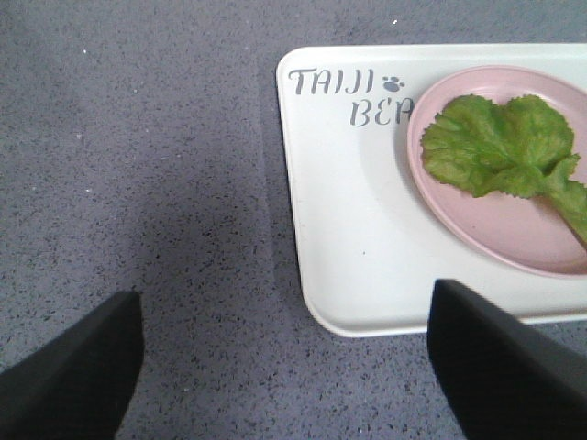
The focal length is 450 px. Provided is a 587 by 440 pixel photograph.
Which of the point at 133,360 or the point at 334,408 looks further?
the point at 334,408

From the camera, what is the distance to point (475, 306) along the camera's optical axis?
0.329ft

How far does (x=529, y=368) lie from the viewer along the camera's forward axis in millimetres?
78

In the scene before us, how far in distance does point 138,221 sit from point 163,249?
31mm

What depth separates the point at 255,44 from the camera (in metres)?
0.435

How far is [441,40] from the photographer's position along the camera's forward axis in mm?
453

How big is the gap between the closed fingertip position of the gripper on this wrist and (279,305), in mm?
193

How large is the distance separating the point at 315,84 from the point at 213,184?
0.137 m

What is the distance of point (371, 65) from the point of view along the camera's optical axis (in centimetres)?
42.7

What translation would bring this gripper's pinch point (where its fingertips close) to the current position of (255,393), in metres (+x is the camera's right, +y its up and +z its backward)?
(-0.017, -0.089, -0.160)

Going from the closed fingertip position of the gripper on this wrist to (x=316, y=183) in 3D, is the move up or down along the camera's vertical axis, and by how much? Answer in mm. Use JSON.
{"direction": "up", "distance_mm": 43}

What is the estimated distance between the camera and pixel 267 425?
10.72 inches

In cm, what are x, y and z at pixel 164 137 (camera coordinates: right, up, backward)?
(-9.7, 5.2, -37.4)

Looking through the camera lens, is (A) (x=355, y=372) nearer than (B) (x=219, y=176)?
Yes

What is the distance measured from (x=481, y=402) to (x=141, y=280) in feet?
0.866

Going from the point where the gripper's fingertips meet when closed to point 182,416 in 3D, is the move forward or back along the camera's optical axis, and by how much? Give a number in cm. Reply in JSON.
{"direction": "forward", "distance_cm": 15.1}

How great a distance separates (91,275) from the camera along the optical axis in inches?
12.24

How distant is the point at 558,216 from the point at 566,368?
322 mm

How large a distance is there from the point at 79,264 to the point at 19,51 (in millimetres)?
221

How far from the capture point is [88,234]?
12.83 inches

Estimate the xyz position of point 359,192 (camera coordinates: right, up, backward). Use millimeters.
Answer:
(61, 6, -358)

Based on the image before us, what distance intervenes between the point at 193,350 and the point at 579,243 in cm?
29.3

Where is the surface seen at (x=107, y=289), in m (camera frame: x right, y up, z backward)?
(-0.118, -0.060, -0.307)

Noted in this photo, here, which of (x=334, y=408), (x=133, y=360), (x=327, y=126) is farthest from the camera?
(x=327, y=126)

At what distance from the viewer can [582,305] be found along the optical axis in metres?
0.322

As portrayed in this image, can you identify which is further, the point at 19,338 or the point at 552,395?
the point at 19,338

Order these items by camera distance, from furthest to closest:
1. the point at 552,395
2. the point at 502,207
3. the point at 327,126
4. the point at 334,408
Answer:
1. the point at 327,126
2. the point at 502,207
3. the point at 334,408
4. the point at 552,395
